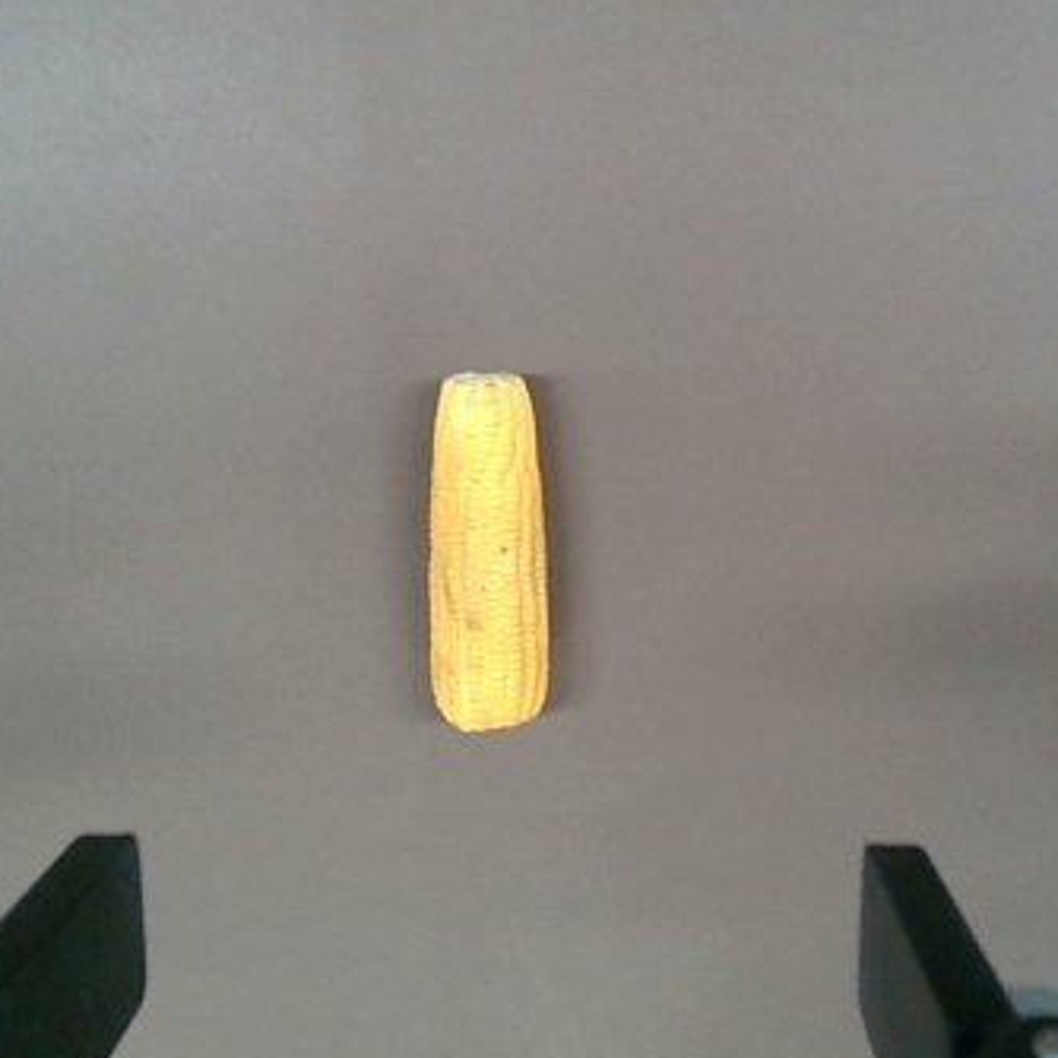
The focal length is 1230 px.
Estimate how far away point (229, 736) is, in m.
0.568
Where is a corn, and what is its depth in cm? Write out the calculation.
Position in the image: (492, 593)
Endpoints: (487, 375), (487, 730)
Size in the image = 730 - 375 = 355 px
Actual size: about 15.2 cm
Depth = focal length * actual size / size in the image = 1230 * 15.2 / 355 = 52.7 cm
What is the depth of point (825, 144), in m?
0.520
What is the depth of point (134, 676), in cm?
56.4
